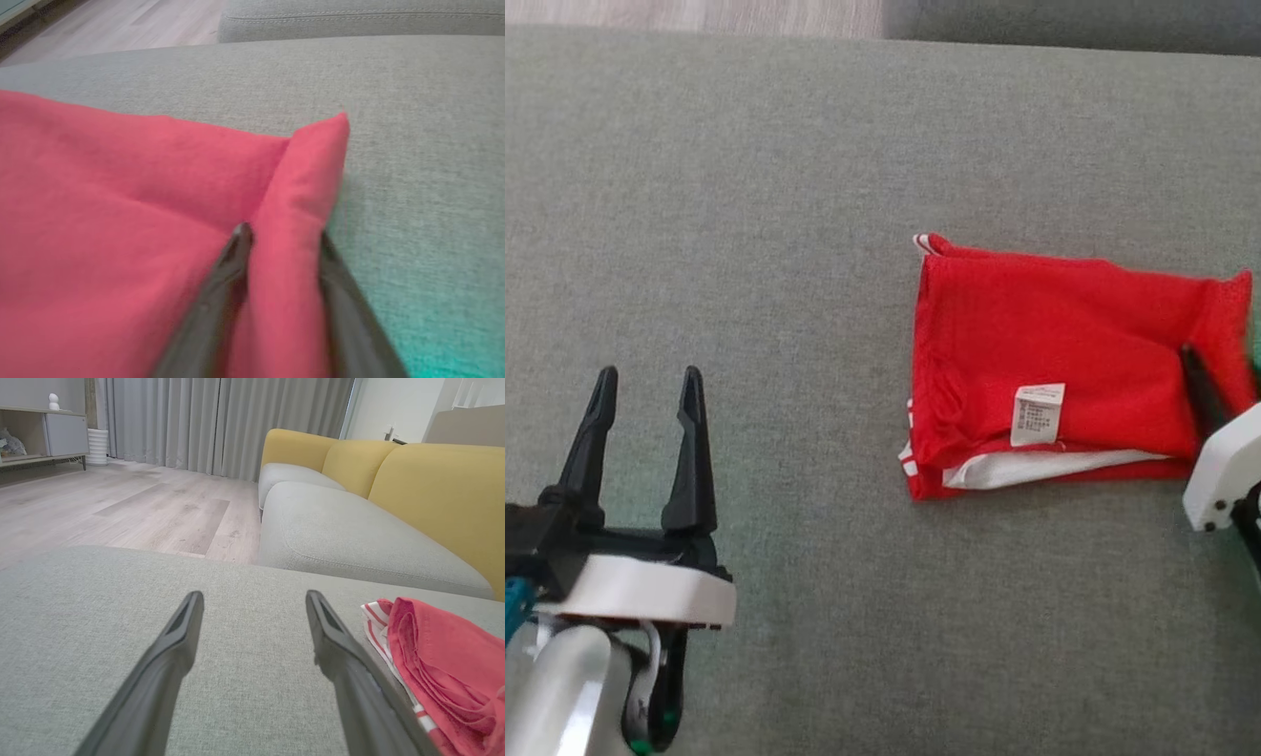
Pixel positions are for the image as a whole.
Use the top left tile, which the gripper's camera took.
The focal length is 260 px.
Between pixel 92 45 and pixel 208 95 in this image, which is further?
pixel 92 45

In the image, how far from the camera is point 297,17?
0.36m

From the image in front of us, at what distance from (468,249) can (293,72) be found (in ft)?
0.49

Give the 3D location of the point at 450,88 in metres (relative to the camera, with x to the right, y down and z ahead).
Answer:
(0.112, -0.057, 0.139)

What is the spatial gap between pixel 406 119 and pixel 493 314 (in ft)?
0.31

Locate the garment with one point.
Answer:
(96,210)

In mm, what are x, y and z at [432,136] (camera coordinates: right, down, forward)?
(85, -25, 117)

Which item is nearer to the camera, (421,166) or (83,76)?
(421,166)

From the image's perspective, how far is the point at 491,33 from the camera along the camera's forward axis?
11.06 inches

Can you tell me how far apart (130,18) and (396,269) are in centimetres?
196.1

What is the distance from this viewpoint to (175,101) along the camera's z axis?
184 millimetres

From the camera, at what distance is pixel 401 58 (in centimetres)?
17.4

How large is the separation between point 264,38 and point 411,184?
1.152 ft

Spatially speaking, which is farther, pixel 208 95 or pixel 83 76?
pixel 83 76

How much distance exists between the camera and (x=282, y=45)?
22.9 centimetres

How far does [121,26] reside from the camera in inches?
60.18

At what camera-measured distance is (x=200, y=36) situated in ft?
4.01

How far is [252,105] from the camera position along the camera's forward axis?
0.531 feet
